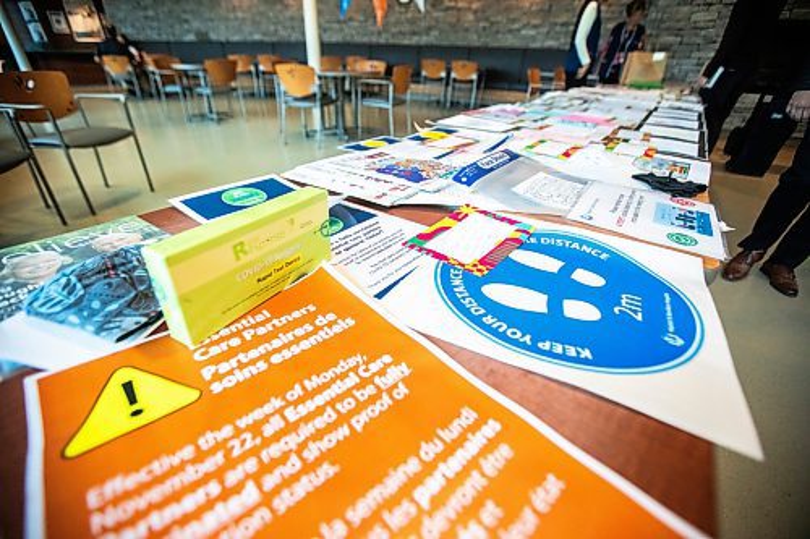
depth at the white paper sheet located at 596,327: 29.5 cm
